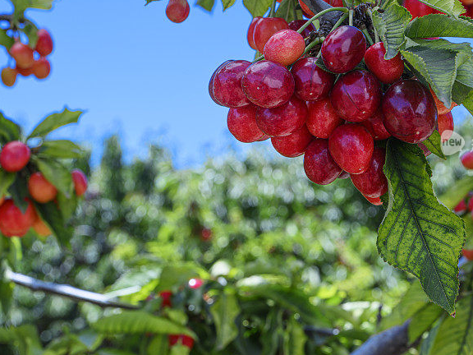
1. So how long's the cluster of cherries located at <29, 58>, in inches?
2.7 in or so.
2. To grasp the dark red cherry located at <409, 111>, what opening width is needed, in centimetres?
I'd say 2.4 cm.
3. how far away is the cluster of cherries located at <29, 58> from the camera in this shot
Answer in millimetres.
Around 737 mm.
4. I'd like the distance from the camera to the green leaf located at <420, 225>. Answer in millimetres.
Looks like 294 mm.
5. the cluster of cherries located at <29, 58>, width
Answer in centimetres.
Best guess: 4.8 cm.
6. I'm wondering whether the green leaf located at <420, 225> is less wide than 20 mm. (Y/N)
N
